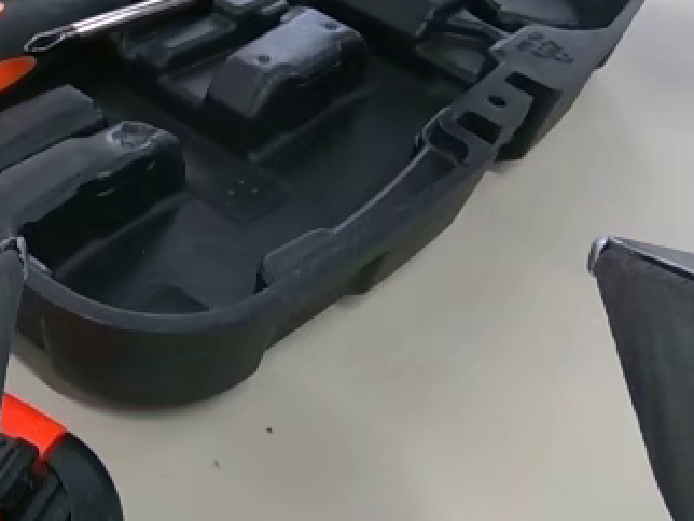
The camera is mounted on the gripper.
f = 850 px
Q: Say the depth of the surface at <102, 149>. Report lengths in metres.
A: 0.179 metres
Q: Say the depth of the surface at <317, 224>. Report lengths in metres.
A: 0.206 metres
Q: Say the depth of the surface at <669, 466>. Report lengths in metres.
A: 0.091 metres
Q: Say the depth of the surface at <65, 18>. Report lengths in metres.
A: 0.216 metres
